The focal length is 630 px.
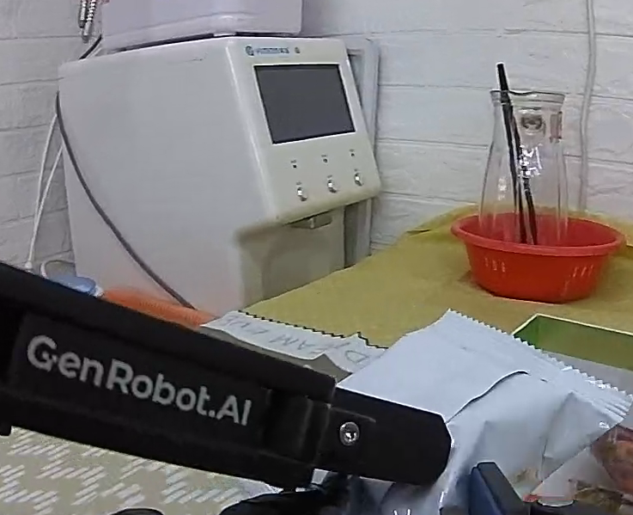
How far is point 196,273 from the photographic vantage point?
32.03 inches

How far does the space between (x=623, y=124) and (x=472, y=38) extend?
0.722 feet

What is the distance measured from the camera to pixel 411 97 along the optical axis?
834mm

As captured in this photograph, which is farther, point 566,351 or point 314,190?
point 314,190

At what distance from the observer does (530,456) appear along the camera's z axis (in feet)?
0.446

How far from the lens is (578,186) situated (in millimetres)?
717

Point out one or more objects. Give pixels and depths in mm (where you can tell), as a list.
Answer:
- clear glass carafe [522, 159]
- orange basket [538, 254]: 579 mm

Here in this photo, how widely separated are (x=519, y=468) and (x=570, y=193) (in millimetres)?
657

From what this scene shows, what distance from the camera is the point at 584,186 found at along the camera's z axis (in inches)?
28.05

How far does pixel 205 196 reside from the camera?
2.521 ft

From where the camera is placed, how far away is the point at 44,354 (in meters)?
0.074

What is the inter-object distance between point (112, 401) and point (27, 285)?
0.018 m

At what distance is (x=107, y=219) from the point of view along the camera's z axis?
2.995 feet

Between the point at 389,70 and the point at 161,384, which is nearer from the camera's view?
the point at 161,384

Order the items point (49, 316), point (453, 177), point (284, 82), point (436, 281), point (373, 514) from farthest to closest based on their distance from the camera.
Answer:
1. point (453, 177)
2. point (284, 82)
3. point (436, 281)
4. point (373, 514)
5. point (49, 316)

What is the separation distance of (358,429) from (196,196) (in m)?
0.694

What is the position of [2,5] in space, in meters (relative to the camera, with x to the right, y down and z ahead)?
(-0.522, -0.412, 0.900)

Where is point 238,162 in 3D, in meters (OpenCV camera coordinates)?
(-0.090, -0.107, 0.723)
